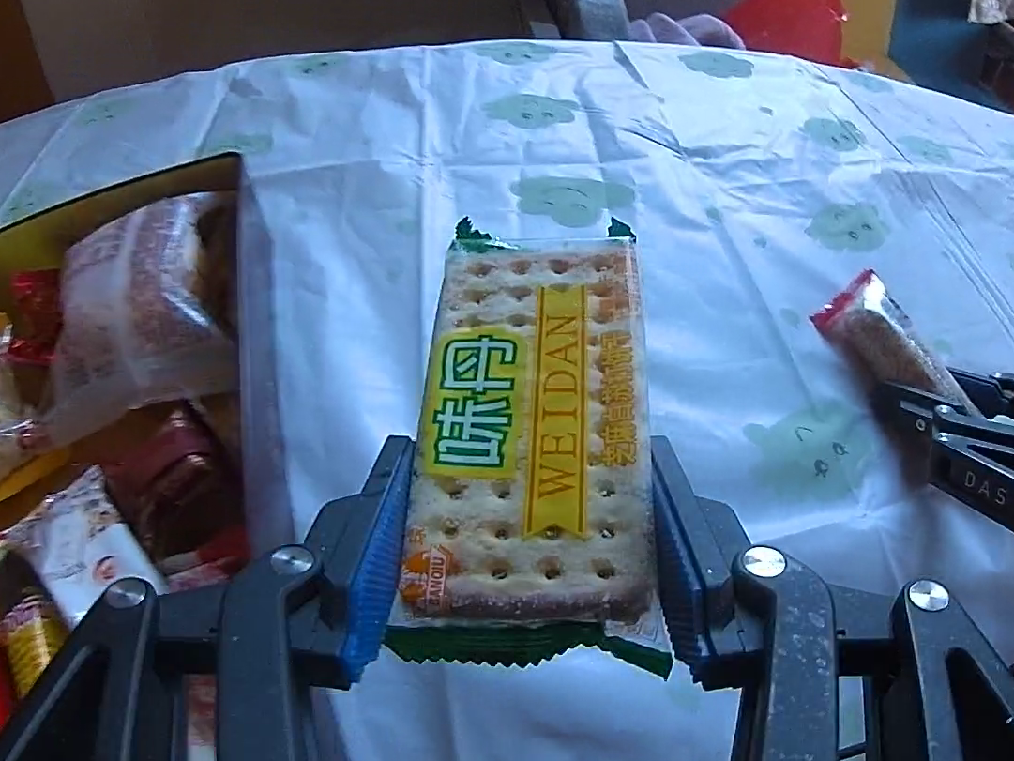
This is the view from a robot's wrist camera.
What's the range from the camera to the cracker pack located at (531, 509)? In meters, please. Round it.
About 0.10 m.
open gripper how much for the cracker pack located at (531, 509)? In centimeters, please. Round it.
About 5 cm.
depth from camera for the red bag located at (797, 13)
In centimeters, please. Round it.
About 66 cm.
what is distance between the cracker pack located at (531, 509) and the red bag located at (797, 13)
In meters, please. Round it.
About 0.80 m.
